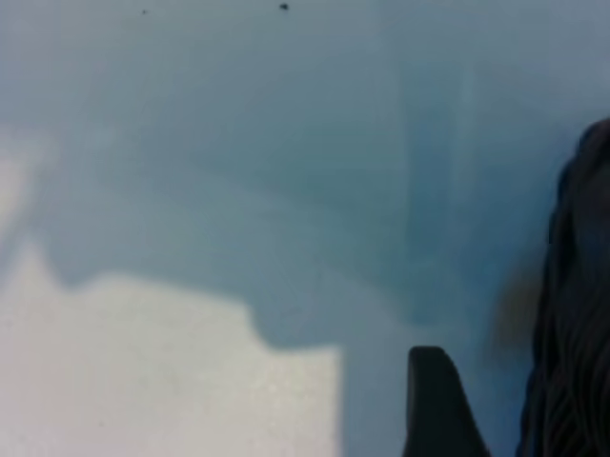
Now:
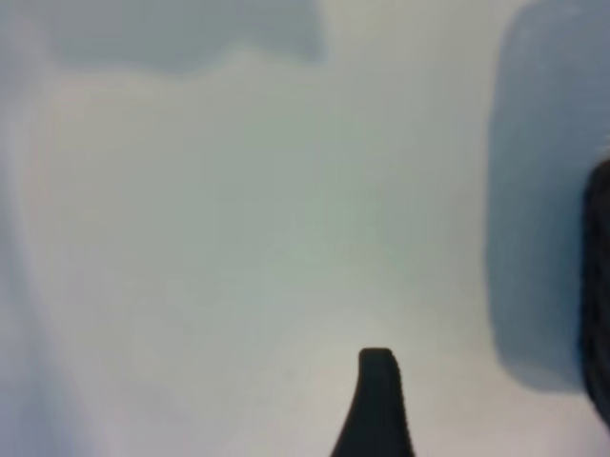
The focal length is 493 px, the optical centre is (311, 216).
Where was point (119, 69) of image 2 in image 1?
out of view
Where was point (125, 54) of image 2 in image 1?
out of view
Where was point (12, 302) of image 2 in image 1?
out of view
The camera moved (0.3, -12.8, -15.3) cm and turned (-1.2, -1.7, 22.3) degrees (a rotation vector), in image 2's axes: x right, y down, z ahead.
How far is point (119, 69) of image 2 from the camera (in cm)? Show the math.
Match in image 1: out of view, so can't triangulate
Depth ≈ 22.4 cm
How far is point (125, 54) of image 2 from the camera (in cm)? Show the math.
Match in image 1: out of view, so can't triangulate
Depth ≈ 22.3 cm
